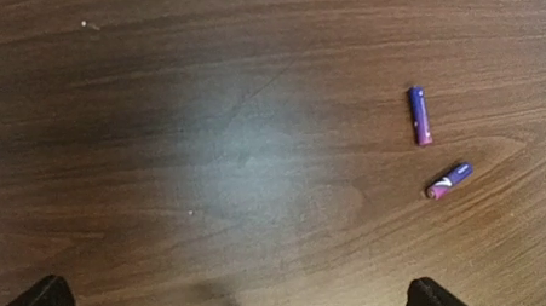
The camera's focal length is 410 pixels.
State whether the purple-blue battery at (415, 93) appears left or right of the gripper. right
Distance the end effector must still advance to draw level with the purple-blue battery at (415, 93)? 19.4 cm
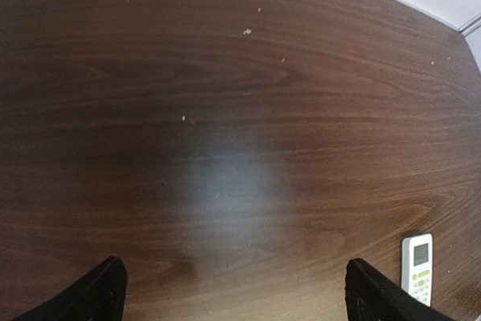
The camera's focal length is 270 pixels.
State whether the remote at (418, 247) appears left or right of the gripper. right
Distance the end effector must still advance to draw level with the remote at (418, 247)? 13.0 cm
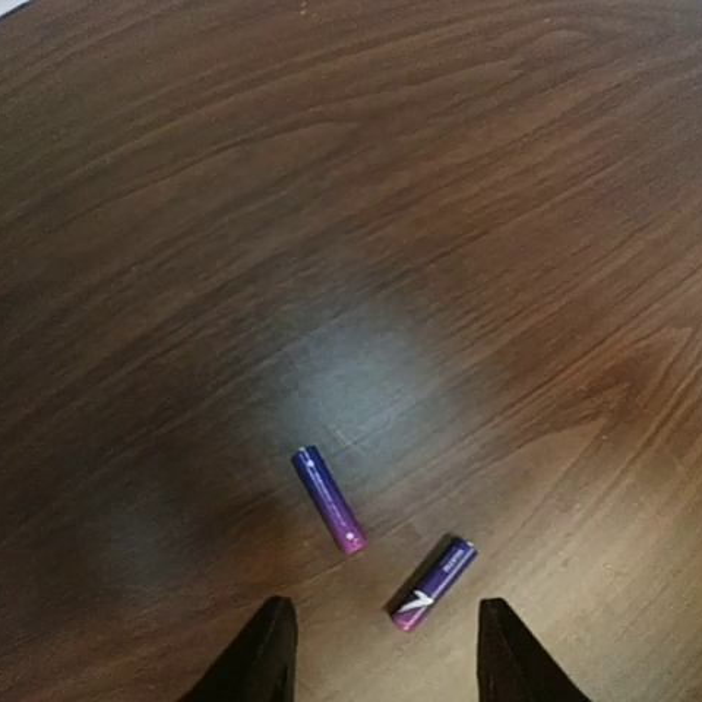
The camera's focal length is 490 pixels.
State whether the purple-blue battery at (307, 461) appears left or right of the gripper. left
Distance the end effector must still advance to draw level with the purple-blue battery at (307, 461)? 8.7 cm
